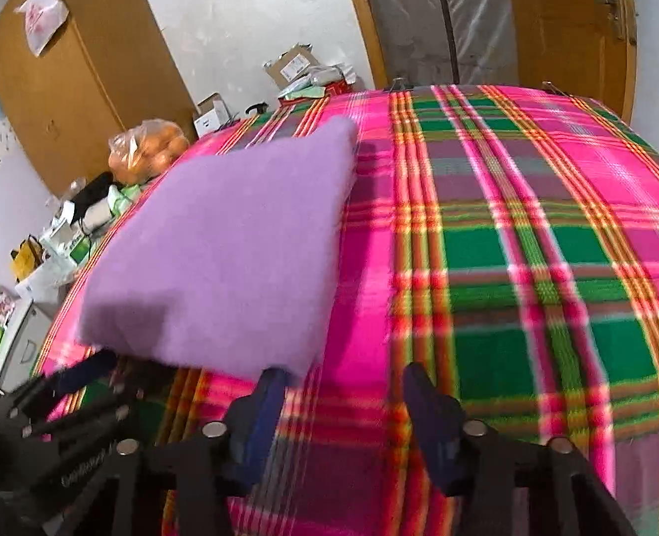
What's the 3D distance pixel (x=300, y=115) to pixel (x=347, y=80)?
Approx. 92.6 cm

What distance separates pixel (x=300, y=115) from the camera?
Approx. 42.3 cm

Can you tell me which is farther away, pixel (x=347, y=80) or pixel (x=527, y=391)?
Pixel (x=347, y=80)

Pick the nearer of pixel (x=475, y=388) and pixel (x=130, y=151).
Pixel (x=475, y=388)

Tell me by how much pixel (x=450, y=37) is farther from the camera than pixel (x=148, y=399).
Approx. 105.3 cm

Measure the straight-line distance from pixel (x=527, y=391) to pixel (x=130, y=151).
Approx. 113.2 cm

